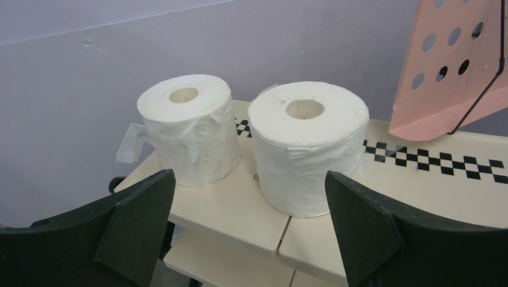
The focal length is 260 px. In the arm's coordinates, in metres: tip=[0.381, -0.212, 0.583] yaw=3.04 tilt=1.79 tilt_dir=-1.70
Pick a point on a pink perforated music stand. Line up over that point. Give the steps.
Pink perforated music stand: at (450, 69)
Going straight down, the gripper lands at: (267, 283)
Gap right in the picture ~ 0.245 m
Gap up in the picture ~ 0.202 m
Picture right, in the arm's axes = (cos(yaw), sin(yaw)) = (cos(3.04), sin(3.04)) = (-0.995, 0.101)
Picture up, in the arm's axes = (-sin(yaw), cos(yaw)) = (-0.101, -0.995)
Move = gap right * picture right + gap up * picture up = 0.245 * (-0.995, 0.101) + 0.202 * (-0.101, -0.995) = (-0.264, -0.176) m
New position = tip + move = (0.381, -0.212) + (-0.264, -0.176) = (0.117, -0.388) m
Length of the move = sqrt((-0.264)**2 + (-0.176)**2) = 0.317 m
Lined up before moving (within 0.02 m)? 0.317 >= 0.02, so no
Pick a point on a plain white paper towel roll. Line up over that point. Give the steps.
Plain white paper towel roll: at (305, 110)
Going straight down, the gripper lands at: (267, 283)
Gap right in the picture ~ 0.052 m
Gap up in the picture ~ 0.126 m
Picture right, in the arm's axes = (cos(yaw), sin(yaw)) = (cos(3.04), sin(3.04)) = (-0.995, 0.101)
Picture up, in the arm's axes = (-sin(yaw), cos(yaw)) = (-0.101, -0.995)
Move = gap right * picture right + gap up * picture up = 0.052 * (-0.995, 0.101) + 0.126 * (-0.101, -0.995) = (-0.064, -0.120) m
New position = tip + move = (0.381, -0.212) + (-0.064, -0.120) = (0.317, -0.332) m
Length of the move = sqrt((-0.064)**2 + (-0.120)**2) = 0.136 m
Lined up before moving (within 0.02 m)? 0.136 >= 0.02, so no
